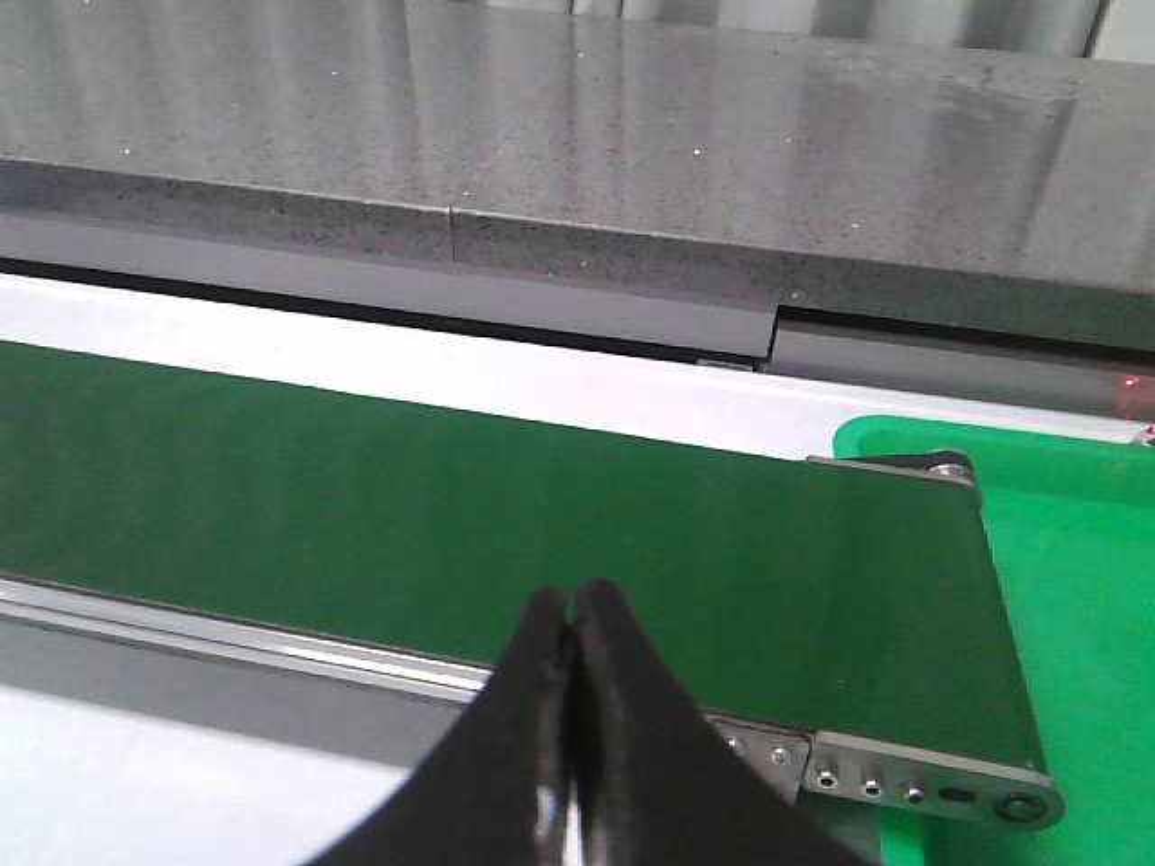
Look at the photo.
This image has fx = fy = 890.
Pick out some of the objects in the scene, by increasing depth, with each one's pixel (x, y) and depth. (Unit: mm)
dark green panel: [868, 605], 349 mm
black metal bracket: [939, 464], 425 mm
green plastic tray: [1071, 524], 497 mm

